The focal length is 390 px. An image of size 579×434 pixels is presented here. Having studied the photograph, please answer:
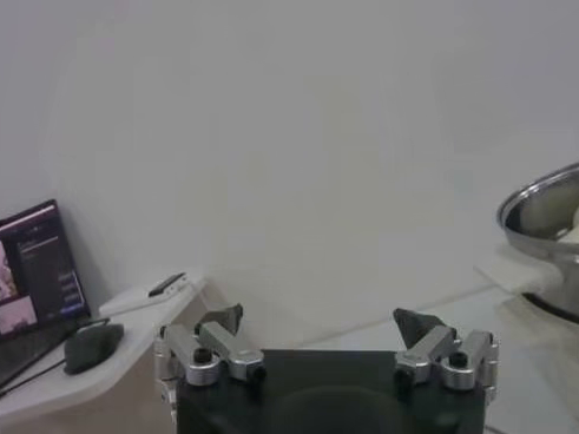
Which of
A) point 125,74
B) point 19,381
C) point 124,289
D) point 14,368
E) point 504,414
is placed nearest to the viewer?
point 504,414

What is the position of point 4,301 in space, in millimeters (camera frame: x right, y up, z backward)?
(-598, -177, -829)

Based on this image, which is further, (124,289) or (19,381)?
(124,289)

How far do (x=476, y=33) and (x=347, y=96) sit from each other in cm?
22.9

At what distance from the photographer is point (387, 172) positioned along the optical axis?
0.688 m

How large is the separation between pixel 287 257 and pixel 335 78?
0.340 m

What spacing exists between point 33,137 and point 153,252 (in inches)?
13.07

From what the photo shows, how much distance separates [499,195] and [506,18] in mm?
286

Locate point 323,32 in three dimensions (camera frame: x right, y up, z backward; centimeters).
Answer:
(5.9, 31.5, -66.1)

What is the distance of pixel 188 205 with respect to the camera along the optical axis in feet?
2.514

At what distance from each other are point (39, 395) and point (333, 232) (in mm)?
499

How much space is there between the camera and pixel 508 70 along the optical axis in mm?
617

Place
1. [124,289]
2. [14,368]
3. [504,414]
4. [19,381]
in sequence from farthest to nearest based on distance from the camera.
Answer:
[124,289], [14,368], [19,381], [504,414]

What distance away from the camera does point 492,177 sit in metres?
0.658

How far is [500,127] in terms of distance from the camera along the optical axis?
0.638 metres

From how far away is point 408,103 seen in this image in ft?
2.158

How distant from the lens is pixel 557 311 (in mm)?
330

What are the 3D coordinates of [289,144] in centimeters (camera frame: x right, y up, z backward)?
(0.1, 13.2, -70.8)

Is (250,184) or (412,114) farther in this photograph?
(250,184)

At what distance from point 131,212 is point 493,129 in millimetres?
693

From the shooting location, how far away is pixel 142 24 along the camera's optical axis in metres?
0.713

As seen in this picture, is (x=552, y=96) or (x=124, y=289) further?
(x=124, y=289)

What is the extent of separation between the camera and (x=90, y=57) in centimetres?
74.2
